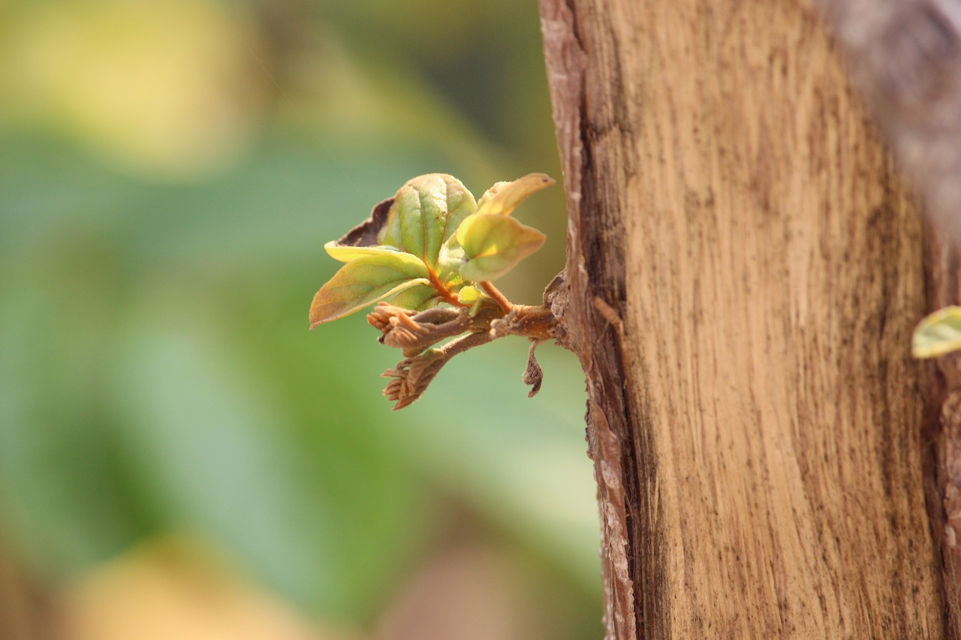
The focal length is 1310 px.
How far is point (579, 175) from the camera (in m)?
0.207
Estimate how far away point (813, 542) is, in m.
0.211
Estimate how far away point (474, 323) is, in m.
0.229
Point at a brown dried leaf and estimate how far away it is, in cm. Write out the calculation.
Position in the image: (534, 372)
Edge pixels: (532, 397), (536, 341)
Span in the image = sqrt((536 - 532)**2 + (397 - 341)**2) = 56 px
Actual span ~ 1.0 cm
Depth = focal length * actual span / span in the image = 1310 * 1.0 / 56 = 23.4 cm
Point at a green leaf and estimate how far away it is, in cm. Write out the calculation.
Position in the image: (366, 284)
Edge pixels: (311, 308), (421, 262)
Span in the image = sqrt((421 - 311)**2 + (308 - 262)**2) = 119 px
Actual span ~ 2.1 cm
Depth = focal length * actual span / span in the image = 1310 * 2.1 / 119 = 23.1 cm
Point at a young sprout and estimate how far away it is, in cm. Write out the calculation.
Position in the image: (438, 277)
Edge pixels: (311, 327), (552, 182)
Span in the image = sqrt((552 - 311)**2 + (327 - 182)**2) = 281 px
Actual span ~ 5.0 cm
Depth = focal length * actual span / span in the image = 1310 * 5.0 / 281 = 23.3 cm
